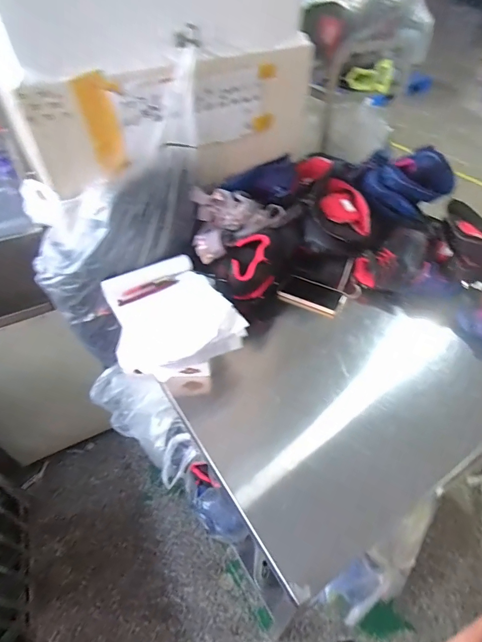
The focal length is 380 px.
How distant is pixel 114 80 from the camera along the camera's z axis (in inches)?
28.82

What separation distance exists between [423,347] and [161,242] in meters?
0.651

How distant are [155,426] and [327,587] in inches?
23.16

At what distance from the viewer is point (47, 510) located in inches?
52.87

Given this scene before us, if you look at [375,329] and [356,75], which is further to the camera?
[356,75]

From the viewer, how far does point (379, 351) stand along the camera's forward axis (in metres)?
0.929

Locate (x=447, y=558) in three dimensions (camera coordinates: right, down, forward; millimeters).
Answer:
(684, 788, 1203)

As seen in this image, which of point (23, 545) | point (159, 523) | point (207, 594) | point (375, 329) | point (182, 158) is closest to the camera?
point (182, 158)

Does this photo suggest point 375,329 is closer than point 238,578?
Yes

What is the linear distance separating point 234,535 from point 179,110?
0.952 meters

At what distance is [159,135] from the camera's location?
817mm

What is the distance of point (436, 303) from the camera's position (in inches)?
36.58

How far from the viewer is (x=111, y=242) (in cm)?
79.2

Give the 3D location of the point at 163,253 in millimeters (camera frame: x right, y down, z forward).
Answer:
(-174, -151, 871)

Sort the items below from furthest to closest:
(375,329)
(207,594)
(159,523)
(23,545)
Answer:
1. (159,523)
2. (207,594)
3. (23,545)
4. (375,329)

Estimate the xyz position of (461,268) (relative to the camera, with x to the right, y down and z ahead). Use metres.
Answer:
(0.551, -0.131, 0.934)

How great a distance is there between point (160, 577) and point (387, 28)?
69.48 inches

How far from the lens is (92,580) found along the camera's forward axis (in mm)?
1199

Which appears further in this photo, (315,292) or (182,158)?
(315,292)

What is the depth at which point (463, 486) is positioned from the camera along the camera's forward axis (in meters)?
1.367

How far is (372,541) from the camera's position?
0.762 meters

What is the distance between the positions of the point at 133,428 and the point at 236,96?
0.920 meters

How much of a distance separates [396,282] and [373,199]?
230mm
